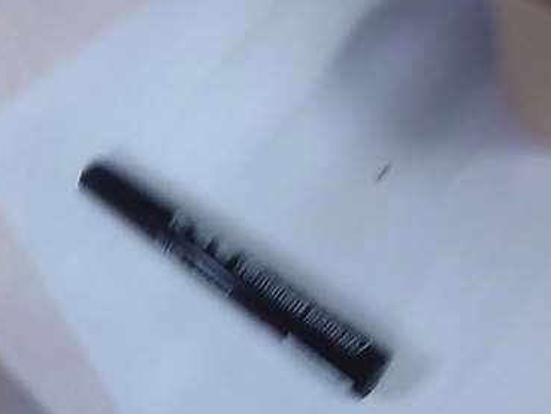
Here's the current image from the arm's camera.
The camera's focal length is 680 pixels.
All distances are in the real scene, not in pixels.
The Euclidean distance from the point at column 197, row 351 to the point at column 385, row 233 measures 8.0 cm.
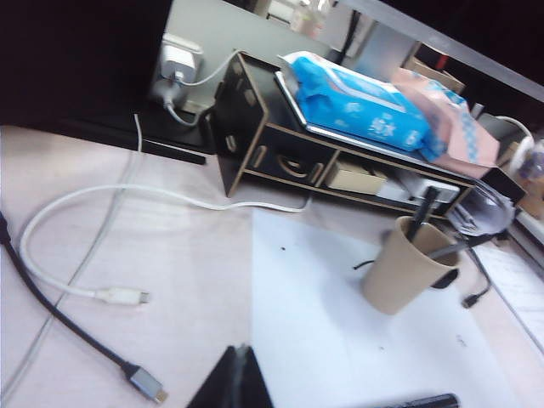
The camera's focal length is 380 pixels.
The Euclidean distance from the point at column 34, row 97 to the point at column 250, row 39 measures 33.8 cm.
